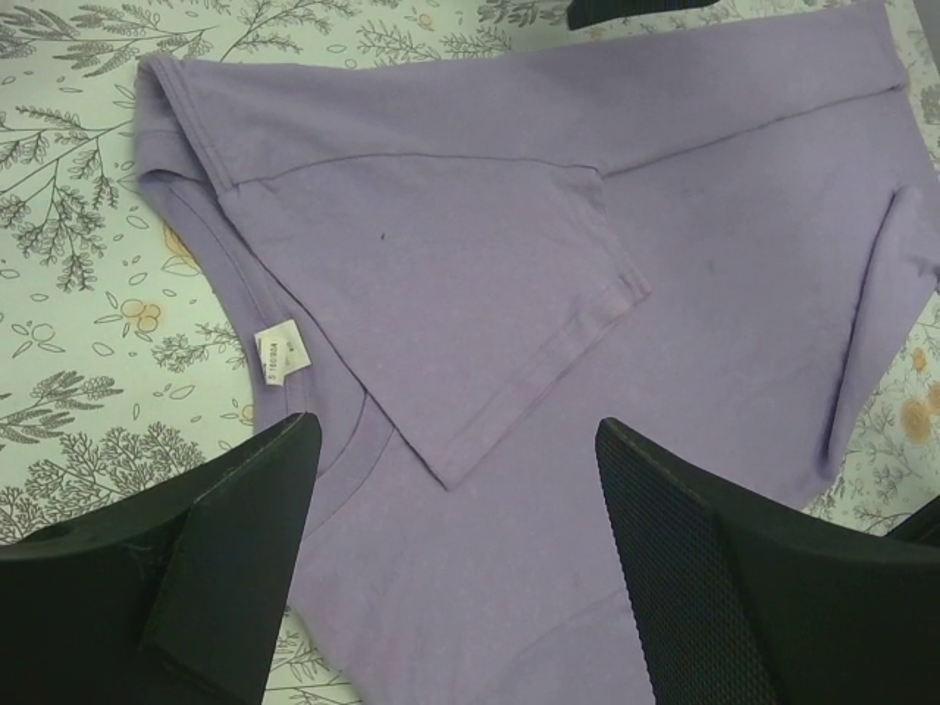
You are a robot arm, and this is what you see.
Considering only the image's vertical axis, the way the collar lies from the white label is down.
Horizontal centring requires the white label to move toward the right.
